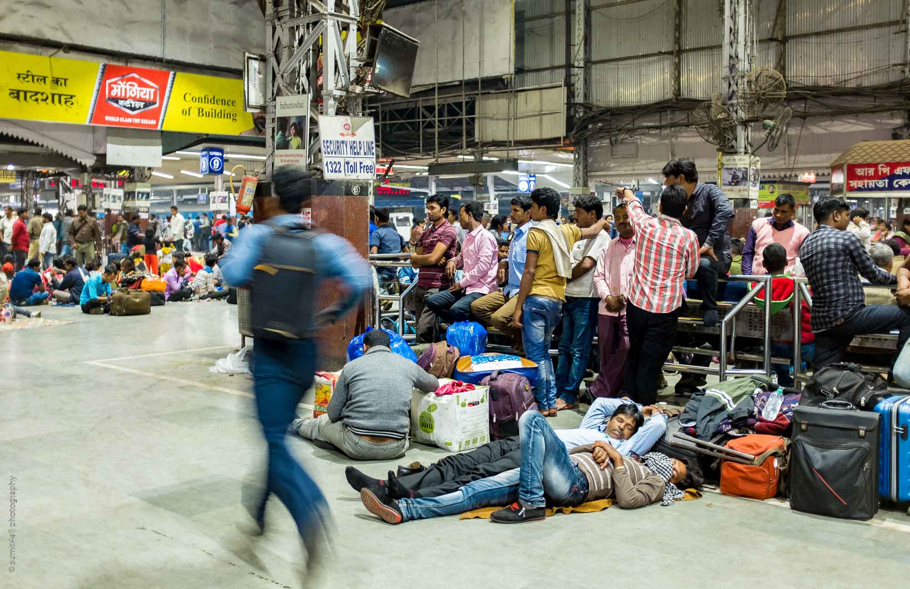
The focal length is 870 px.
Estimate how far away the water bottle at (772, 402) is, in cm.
583.2
